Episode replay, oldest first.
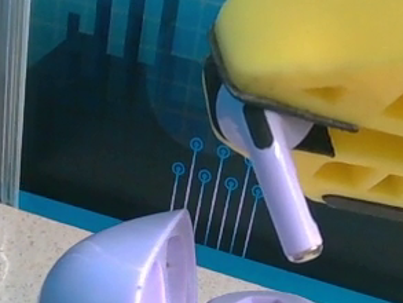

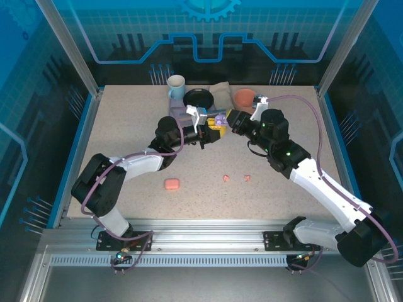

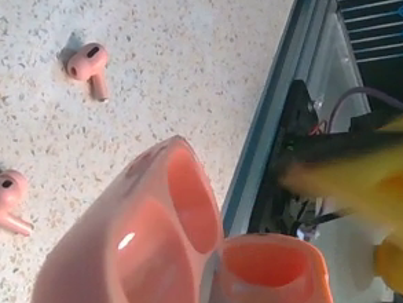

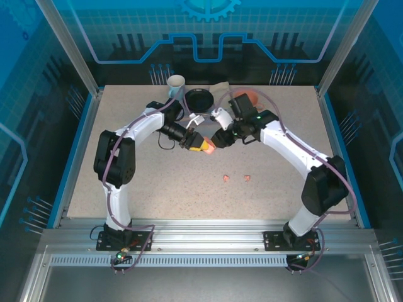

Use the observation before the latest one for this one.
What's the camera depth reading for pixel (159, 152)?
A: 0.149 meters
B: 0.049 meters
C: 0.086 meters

C

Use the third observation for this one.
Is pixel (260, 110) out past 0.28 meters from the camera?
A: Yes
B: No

A

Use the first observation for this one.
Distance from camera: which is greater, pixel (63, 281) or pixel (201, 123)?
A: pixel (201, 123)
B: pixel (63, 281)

A

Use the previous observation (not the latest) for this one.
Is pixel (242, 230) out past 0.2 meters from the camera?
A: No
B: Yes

B

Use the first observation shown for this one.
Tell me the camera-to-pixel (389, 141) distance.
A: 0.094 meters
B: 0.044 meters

A

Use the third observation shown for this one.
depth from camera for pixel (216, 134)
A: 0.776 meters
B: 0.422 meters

B

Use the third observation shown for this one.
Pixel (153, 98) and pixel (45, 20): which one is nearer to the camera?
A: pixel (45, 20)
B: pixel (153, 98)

A

